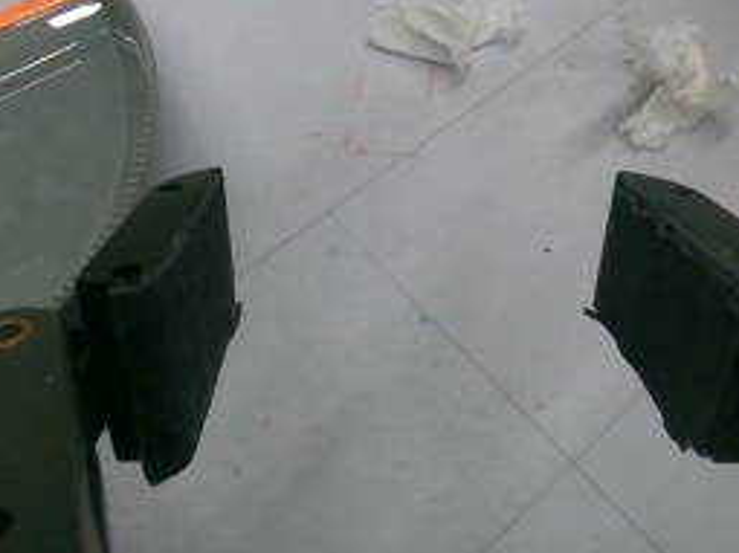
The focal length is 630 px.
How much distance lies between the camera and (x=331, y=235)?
178mm

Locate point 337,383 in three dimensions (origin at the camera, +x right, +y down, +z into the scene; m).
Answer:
(-0.008, 0.027, 0.158)

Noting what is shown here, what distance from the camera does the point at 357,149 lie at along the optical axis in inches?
7.54

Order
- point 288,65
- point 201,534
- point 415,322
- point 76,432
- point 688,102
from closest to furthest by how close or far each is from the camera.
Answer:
1. point 76,432
2. point 201,534
3. point 415,322
4. point 688,102
5. point 288,65

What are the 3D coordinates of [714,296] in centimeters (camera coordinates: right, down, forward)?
(4.4, 0.3, 8.0)

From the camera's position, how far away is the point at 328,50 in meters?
0.211

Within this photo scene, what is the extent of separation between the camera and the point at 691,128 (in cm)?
18.9

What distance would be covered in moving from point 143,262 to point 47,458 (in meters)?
0.028

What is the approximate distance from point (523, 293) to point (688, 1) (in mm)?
130

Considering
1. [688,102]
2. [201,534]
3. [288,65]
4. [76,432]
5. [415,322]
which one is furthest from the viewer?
[288,65]

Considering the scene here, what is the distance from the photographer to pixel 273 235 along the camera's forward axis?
17.8 centimetres

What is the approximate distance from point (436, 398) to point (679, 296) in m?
0.079

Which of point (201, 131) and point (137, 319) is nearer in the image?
point (137, 319)

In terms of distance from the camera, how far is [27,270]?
0.176 metres

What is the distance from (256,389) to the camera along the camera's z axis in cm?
15.8

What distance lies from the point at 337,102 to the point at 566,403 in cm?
11.4

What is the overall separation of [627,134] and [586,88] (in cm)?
2.1

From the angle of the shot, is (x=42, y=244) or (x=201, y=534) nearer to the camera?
(x=201, y=534)

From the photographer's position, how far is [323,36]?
0.701 feet

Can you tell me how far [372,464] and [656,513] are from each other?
6.6 centimetres

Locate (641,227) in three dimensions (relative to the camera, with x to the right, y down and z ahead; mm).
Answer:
(42, -8, 96)

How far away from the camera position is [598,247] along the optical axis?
0.172 meters
